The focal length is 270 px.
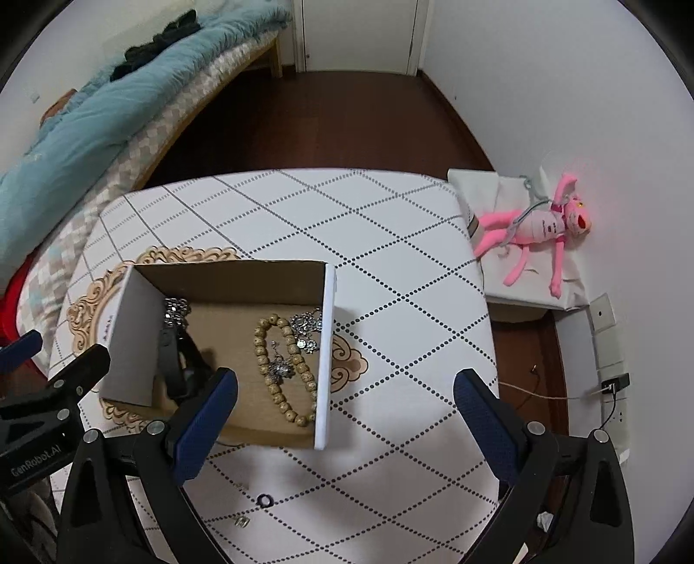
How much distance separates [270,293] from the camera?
22.0 centimetres

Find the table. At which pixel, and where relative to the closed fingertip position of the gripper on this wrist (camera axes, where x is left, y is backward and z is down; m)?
[391,304], offset (-0.041, -0.116, -0.028)

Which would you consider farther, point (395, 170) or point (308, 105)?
point (308, 105)

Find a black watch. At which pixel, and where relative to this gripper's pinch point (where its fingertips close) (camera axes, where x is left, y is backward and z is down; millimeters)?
(174, 365), offset (127, -34, 15)

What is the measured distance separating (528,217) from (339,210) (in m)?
0.552

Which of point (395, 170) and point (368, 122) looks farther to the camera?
point (368, 122)

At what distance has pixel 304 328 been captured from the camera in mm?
230

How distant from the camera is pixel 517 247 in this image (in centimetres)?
61.1

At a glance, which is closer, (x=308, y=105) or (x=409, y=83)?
(x=308, y=105)

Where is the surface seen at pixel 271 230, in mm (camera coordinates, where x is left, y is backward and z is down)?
(80, -279, -71)

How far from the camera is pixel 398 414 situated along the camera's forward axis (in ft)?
0.669

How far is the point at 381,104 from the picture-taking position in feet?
4.075

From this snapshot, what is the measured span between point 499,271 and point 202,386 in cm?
61.3

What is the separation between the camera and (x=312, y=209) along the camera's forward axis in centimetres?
29.2

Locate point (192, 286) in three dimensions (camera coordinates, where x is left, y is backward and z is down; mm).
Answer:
(136, -210, -8)

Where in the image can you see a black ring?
[263, 500]

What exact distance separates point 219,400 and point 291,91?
183.9 cm

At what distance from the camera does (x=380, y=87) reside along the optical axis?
1371 mm

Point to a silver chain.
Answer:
[176, 310]

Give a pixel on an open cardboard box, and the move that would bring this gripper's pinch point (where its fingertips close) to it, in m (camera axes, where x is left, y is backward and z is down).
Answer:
[326, 347], offset (0.012, -0.026, -0.006)

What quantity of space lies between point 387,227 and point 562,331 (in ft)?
2.233

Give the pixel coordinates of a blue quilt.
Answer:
(87, 109)

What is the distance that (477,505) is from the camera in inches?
6.38
